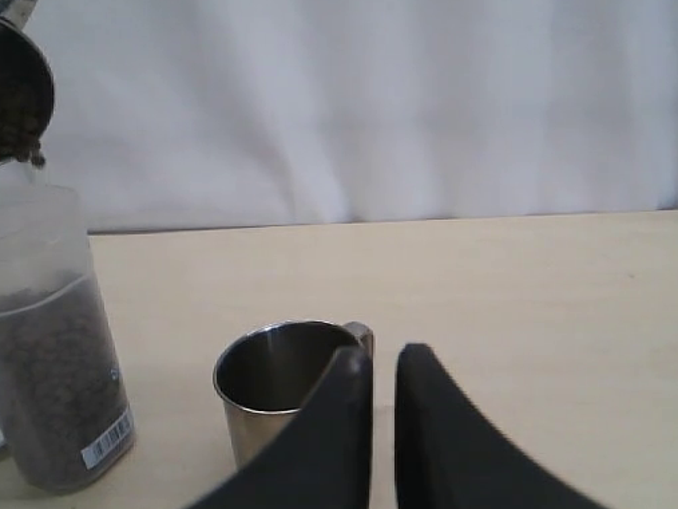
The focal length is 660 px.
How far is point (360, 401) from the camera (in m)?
0.093
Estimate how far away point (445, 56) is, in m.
0.598
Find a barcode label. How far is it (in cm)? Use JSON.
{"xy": [117, 433], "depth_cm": 41.5}
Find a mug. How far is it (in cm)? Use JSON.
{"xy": [272, 369], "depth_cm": 39.8}
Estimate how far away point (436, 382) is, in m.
0.099
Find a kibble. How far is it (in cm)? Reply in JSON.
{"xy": [39, 350], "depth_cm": 36.4}
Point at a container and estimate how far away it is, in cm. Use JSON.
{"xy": [16, 285], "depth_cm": 34.6}
